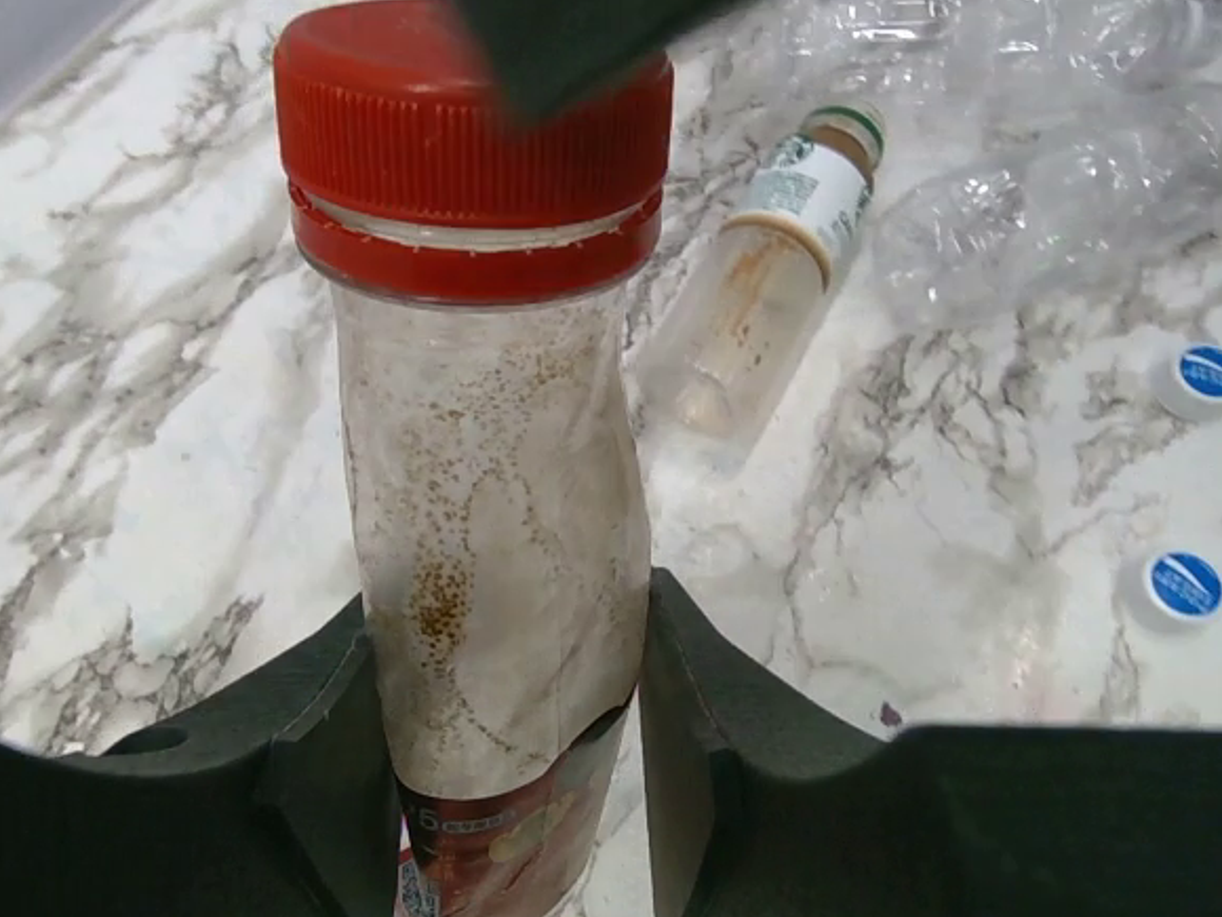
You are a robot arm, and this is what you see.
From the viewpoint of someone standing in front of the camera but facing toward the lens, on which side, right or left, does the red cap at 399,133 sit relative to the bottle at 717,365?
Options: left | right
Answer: right
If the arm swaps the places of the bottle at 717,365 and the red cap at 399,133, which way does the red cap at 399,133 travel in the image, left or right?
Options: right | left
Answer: right
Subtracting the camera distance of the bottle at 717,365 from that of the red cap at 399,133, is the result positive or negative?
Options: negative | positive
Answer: negative
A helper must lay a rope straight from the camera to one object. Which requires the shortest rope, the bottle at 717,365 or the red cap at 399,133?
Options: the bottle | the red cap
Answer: the red cap
